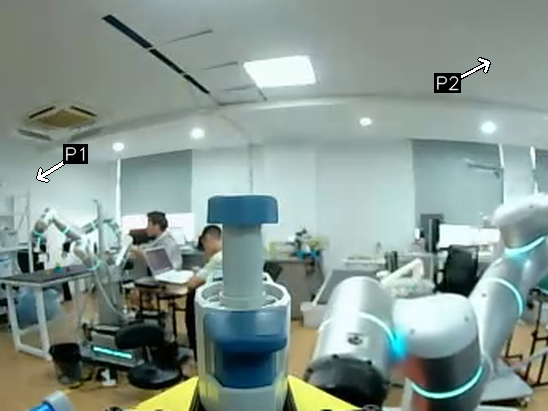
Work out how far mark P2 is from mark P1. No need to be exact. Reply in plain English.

The distance is about 20 ft.

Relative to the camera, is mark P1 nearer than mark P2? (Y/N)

N

